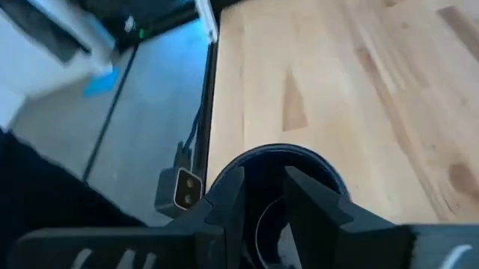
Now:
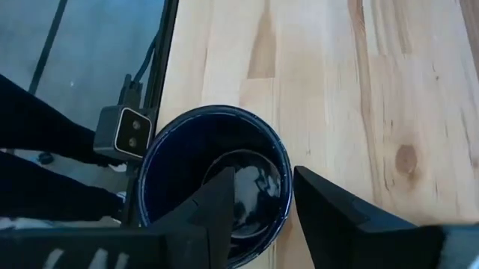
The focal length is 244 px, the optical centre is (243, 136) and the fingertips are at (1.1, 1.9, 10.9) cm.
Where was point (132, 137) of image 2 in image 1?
[187, 195]
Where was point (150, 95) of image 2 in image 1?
[198, 159]
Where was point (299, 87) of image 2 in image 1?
[332, 131]
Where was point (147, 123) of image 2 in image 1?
[197, 182]
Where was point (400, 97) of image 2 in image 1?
[433, 123]
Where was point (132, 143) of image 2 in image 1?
[188, 200]
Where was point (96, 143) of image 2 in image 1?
[158, 200]
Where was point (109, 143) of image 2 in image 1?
[169, 199]
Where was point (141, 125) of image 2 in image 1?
[194, 184]
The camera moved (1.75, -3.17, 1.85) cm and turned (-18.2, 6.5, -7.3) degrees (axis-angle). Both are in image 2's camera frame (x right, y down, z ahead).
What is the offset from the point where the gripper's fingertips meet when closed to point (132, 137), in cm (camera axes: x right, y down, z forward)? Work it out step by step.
Same point in image 1: (187, 195)
Lens distortion: small
With the camera's turn undone = (187, 195) rotated by (18.2, -6.5, 7.3) degrees = (156, 108)
Parallax in y = 108 − 137 = -29 px
Pixels from centre = 108 − 136 = -28 px
Depth = (focal length × move down − pixels from centre × move ahead) / parallax = (244 × (-3.17) − (-28) × 1.85) / (-29) = (-773.48 − (-51.8)) / (-29) = -721.68 / (-29) = 24.9 cm
Right of the camera = (x − centre x) × depth / focal length = (132 − 243) × 24.9 / 244 = -11.3 cm
Down from the camera = (y − centre y) × depth / focal length = (137 − 136) × 24.9 / 244 = 0.1 cm
Offset = (right, down, depth) − fingertips = (-11.3, 0.1, 24.9) − (1.1, 1.9, 10.9) = (-12.4, -1.8, 14.0) cm
Between the fingers? no
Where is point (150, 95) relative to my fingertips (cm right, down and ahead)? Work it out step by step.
Same point in image 1: (198, 159)
Lens distortion: small
With the camera's turn undone = (198, 159) rotated by (18.2, -6.5, 7.3) degrees = (169, 72)
Parallax in y = 72 − 95 = -23 px
Pixels from centre = 72 − 136 = -64 px
Depth = (focal length × move down − pixels from centre × move ahead) / parallax = (244 × (-3.17) − (-64) × 1.85) / (-23) = (-773.48 − (-118.4)) / (-23) = -655.08 / (-23) = 28.5 cm
Right of the camera = (x − centre x) × depth / focal length = (150 − 243) × 28.5 / 244 = -10.9 cm
Down from the camera = (y − centre y) × depth / focal length = (95 − 136) × 28.5 / 244 = -4.8 cm
Offset = (right, down, depth) − fingertips = (-10.9, -4.8, 28.5) − (1.1, 1.9, 10.9) = (-12.0, -6.7, 17.6) cm
Between the fingers? no
